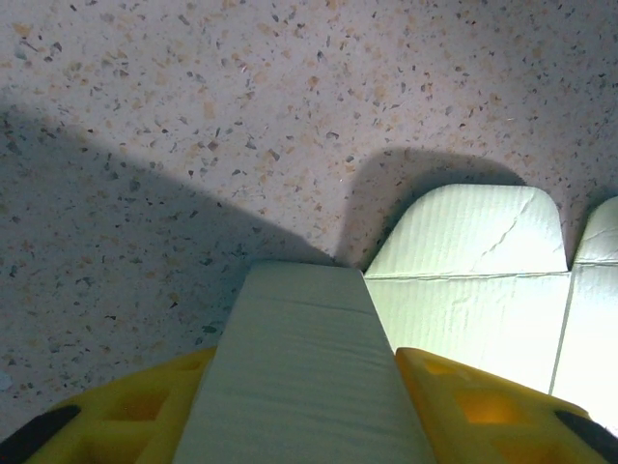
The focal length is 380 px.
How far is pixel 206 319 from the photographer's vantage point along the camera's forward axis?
140 millimetres

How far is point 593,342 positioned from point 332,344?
6.61 inches

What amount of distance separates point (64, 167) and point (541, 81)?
17.6cm

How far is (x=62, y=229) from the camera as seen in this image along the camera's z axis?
123 mm

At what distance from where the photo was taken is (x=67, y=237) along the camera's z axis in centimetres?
12.4

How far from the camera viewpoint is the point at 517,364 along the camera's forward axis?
176mm

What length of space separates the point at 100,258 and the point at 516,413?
0.414 ft

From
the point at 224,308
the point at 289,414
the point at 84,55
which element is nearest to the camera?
the point at 289,414

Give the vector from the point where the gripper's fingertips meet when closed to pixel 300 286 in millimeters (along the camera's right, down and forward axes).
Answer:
(-4, -17, 24)

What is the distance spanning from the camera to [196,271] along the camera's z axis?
0.443 feet

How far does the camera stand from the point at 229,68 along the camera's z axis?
0.122m

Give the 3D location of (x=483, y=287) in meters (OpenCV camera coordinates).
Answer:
(0.075, 0.024, 0.161)

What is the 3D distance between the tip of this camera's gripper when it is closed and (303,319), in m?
0.012

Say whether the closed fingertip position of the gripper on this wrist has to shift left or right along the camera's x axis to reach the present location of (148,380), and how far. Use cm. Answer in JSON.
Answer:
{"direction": "left", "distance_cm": 3.2}

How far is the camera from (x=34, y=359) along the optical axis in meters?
0.130

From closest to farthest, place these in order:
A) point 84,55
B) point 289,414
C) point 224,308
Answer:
point 289,414 < point 84,55 < point 224,308

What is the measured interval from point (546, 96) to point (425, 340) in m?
0.111

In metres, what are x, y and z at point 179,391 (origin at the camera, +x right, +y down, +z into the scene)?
(-0.024, 0.029, 0.068)

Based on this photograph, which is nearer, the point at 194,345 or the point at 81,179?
the point at 81,179

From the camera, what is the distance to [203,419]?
61mm

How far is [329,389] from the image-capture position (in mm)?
71

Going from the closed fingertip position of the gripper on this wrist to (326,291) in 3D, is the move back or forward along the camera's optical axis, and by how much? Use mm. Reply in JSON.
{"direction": "forward", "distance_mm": 24}

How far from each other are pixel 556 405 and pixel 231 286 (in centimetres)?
10.4

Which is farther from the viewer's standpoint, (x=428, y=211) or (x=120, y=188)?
(x=428, y=211)

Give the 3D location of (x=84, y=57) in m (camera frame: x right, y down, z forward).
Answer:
(-0.068, -0.053, 0.113)

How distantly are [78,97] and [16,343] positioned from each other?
86mm
